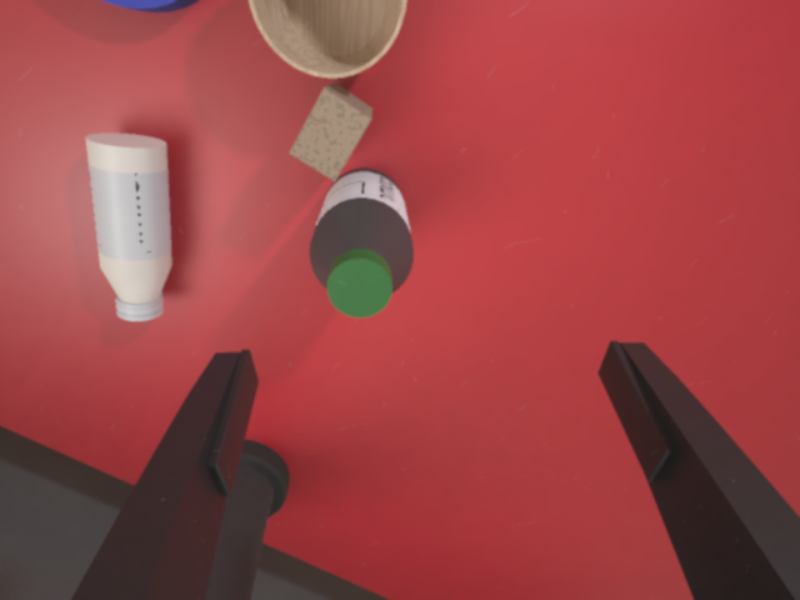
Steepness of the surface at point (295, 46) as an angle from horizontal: 77°
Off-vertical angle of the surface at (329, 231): 28°
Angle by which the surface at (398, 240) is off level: 62°
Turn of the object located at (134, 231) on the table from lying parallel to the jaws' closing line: 80°
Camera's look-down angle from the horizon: 64°
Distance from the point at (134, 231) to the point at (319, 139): 14.2 cm
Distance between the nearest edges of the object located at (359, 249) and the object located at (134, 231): 10.2 cm
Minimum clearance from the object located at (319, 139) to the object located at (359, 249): 0.9 cm
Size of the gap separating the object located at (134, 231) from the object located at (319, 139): 8.6 cm
